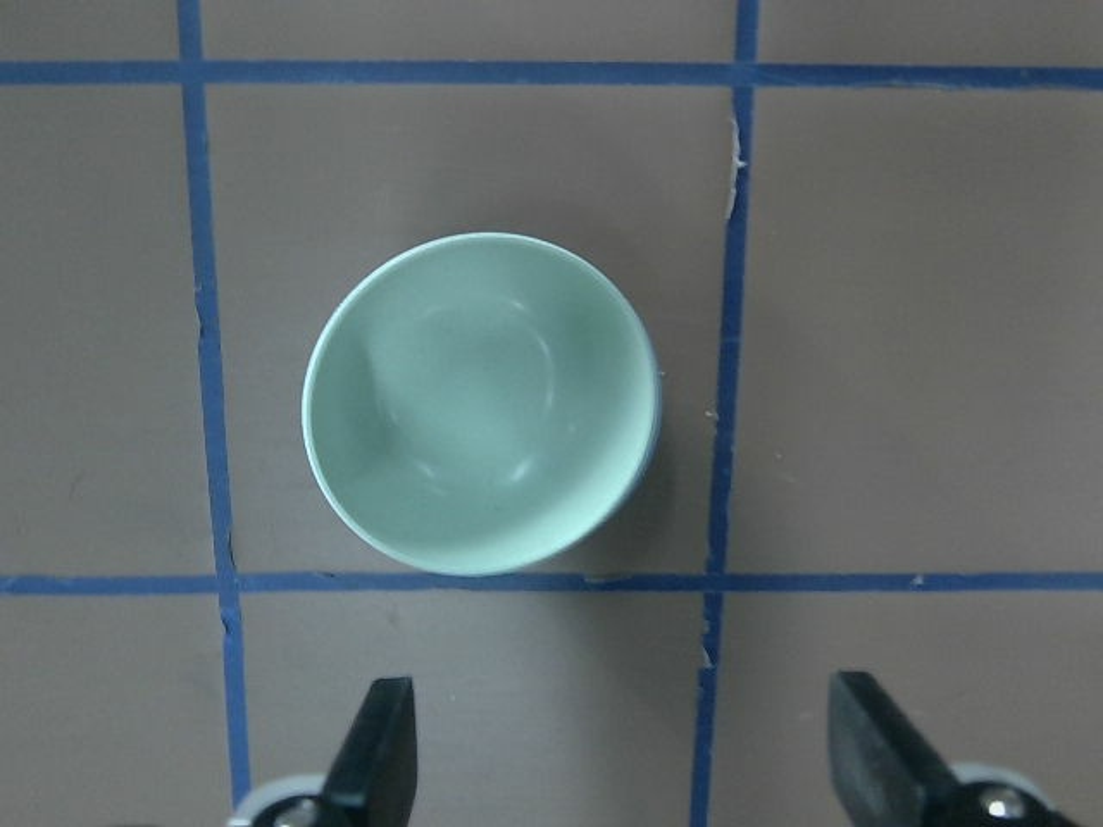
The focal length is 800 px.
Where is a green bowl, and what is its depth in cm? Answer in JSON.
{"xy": [474, 405], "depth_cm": 36.7}
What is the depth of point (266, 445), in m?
0.382
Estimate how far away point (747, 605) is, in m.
0.399
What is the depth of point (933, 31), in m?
0.350
